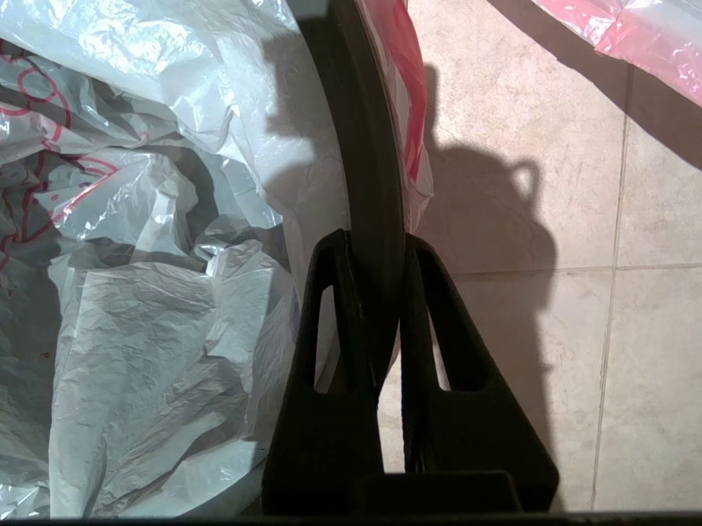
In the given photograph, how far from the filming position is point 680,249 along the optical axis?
36.5 cm

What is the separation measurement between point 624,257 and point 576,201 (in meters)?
0.060

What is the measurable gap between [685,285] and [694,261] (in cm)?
2.0

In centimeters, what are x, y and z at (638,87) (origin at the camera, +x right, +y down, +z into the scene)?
(19.8, -12.2, 33.0)

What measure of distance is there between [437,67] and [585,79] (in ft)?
0.336

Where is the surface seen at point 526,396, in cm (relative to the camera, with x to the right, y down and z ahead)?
(15.5, 11.8, 42.0)

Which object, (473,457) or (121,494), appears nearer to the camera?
(473,457)

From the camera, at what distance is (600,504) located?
46.9 cm

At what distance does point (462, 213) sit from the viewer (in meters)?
0.372

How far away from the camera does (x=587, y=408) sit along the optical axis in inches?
16.47

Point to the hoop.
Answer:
(363,145)

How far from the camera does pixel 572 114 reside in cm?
34.1

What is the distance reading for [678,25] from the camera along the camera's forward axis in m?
0.242

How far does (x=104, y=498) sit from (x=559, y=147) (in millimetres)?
347

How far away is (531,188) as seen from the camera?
1.180 ft

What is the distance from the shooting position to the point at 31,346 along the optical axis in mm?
235

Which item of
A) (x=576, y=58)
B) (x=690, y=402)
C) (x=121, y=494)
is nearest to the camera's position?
(x=121, y=494)

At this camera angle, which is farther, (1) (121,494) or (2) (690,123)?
(2) (690,123)
